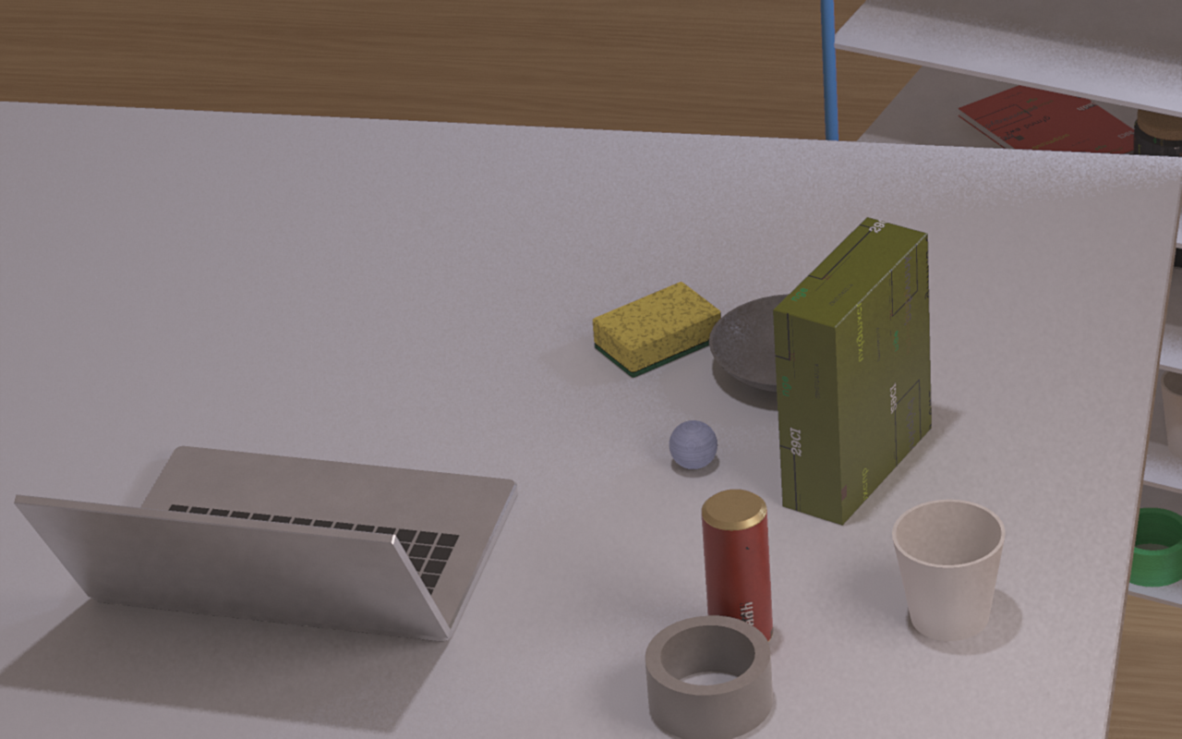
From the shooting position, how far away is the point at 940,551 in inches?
119.99

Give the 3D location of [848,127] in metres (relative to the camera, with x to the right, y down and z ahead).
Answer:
(0.372, -0.349, 5.334)

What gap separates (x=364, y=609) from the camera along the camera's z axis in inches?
119.21

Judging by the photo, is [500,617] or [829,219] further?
[829,219]

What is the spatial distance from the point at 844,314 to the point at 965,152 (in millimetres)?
633

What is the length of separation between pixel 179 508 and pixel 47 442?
0.187 meters

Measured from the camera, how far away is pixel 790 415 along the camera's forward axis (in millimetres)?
3118

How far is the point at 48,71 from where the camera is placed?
18.478ft

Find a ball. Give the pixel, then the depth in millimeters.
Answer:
(693, 444), 3208 millimeters

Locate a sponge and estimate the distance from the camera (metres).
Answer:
(655, 329), 3.362 metres

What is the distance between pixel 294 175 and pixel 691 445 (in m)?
0.670

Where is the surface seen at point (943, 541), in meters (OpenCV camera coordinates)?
(0.291, 0.142, 3.044)

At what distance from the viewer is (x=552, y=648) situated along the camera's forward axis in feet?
9.983

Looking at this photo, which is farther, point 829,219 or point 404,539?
point 829,219

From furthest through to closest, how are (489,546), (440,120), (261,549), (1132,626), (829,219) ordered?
(440,120) → (1132,626) → (829,219) → (489,546) → (261,549)

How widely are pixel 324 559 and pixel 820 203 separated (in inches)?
32.91

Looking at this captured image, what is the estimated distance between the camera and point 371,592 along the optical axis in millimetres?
2989

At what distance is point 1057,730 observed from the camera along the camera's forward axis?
9.565ft

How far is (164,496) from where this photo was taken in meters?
3.236
